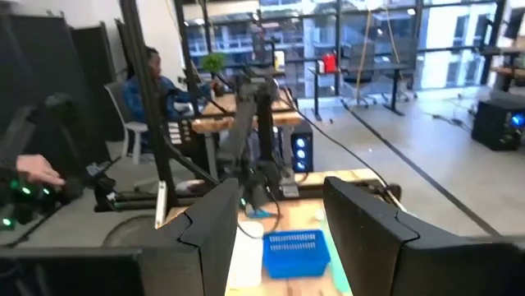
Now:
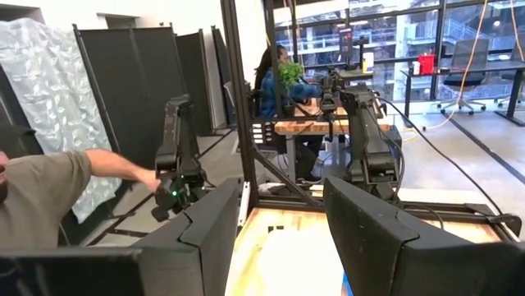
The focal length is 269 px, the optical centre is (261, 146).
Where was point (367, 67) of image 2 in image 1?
[278, 65]
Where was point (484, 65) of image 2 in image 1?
[372, 65]
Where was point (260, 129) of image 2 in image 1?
[177, 128]
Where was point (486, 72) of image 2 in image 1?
[374, 72]
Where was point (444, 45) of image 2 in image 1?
[342, 48]
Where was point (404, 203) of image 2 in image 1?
[312, 185]
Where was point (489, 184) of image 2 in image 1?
[380, 164]
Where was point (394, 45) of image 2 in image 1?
[302, 47]
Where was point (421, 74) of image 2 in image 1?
[326, 73]
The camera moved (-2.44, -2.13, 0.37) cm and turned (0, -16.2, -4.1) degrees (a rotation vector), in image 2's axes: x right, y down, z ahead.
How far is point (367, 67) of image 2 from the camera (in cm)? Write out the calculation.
In image 1: (278, 65)
Lens distortion: small
Corrected for the turn = (278, 65) rotated by (0, 16.2, 4.1) degrees = (364, 64)
Shift in x = 364 - 367 = -3 px, too small to triangulate
Estimated depth ~ 315.4 cm
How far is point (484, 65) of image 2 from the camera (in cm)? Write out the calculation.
In image 1: (372, 65)
Lens distortion: small
Corrected for the turn = (372, 65) rotated by (0, 16.2, 4.1) degrees = (483, 63)
Shift in y = 63 - 65 = -2 px, too small to triangulate
Estimated depth ~ 370.4 cm
